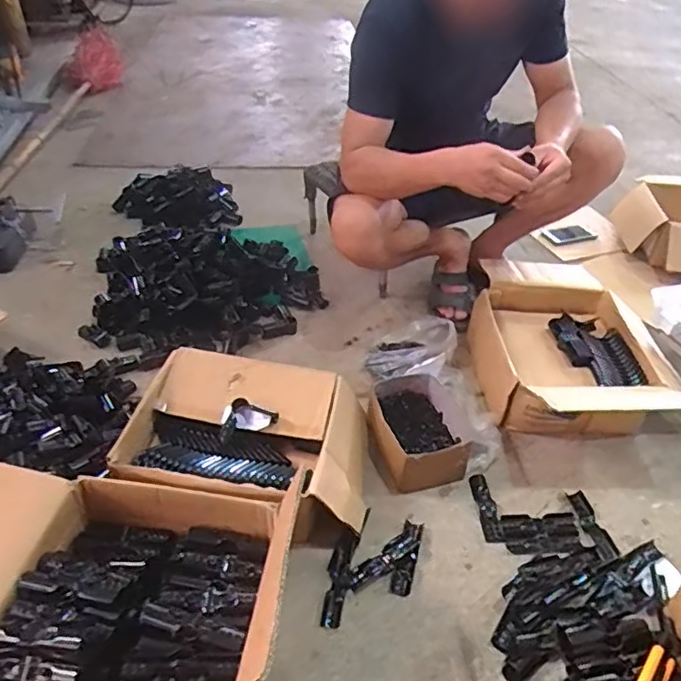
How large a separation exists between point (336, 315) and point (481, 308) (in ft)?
1.114

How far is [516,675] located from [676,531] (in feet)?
1.385

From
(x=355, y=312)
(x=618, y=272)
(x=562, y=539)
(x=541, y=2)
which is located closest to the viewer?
(x=562, y=539)

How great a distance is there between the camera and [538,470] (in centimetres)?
109.2

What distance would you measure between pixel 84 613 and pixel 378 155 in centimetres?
88.1

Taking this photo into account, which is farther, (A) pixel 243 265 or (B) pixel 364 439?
(A) pixel 243 265

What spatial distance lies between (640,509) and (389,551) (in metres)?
0.463

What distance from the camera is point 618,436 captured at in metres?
1.158

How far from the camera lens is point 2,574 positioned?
0.743 m

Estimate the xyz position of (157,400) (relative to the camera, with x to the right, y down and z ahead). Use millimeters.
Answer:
(-316, 103, 1020)

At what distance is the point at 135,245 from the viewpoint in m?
1.489

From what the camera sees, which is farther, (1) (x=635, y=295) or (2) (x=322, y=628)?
(1) (x=635, y=295)

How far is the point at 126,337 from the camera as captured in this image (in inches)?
49.71

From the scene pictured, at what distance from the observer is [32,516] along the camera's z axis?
2.617ft

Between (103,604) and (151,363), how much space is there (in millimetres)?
553

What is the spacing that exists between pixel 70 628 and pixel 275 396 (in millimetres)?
466

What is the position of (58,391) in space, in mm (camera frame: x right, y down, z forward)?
(-516, 94, 1078)

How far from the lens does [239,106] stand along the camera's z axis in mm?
2347

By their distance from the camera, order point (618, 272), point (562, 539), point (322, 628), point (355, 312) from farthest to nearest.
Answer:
point (618, 272) → point (355, 312) → point (562, 539) → point (322, 628)

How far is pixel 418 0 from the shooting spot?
1.129 metres

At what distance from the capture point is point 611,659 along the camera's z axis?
0.810 meters

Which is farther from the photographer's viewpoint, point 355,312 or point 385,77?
point 355,312

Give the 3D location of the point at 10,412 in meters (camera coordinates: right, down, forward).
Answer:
(-0.579, 0.126, 1.032)
